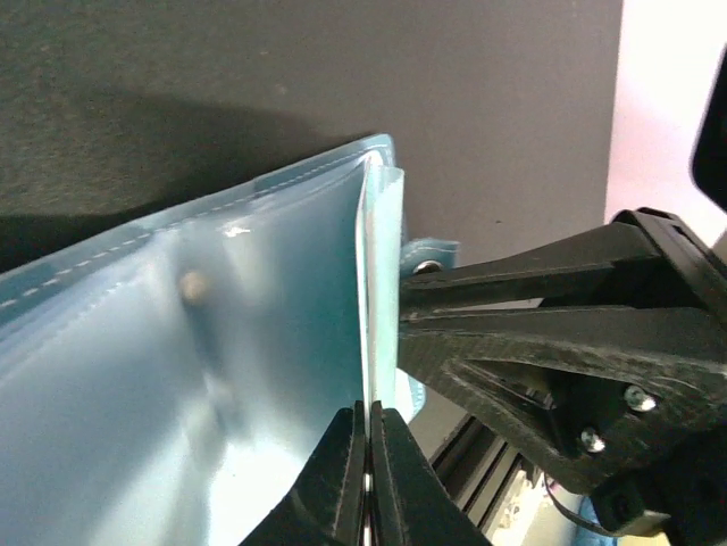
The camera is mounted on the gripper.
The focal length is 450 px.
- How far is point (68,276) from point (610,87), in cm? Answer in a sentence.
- The distance is about 56.6 cm.
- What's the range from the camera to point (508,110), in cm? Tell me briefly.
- 23.0 cm.
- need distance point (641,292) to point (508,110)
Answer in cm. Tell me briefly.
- Roughly 13.0 cm.
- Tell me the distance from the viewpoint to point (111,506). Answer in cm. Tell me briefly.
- Roughly 7.9 cm from the viewpoint.
